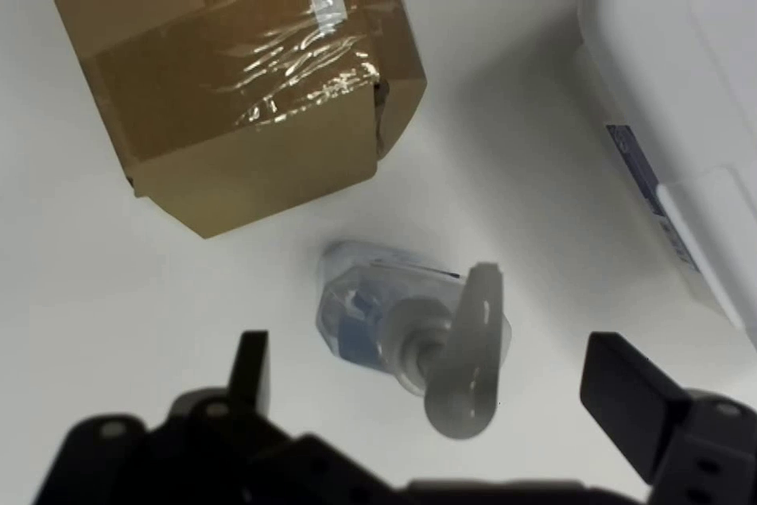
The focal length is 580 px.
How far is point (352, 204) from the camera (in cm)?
31.1
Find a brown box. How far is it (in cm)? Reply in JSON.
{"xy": [258, 92], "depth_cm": 24.4}
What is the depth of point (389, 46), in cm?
24.3
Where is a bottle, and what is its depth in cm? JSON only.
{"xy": [409, 320], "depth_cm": 21.4}
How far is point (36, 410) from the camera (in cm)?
31.8
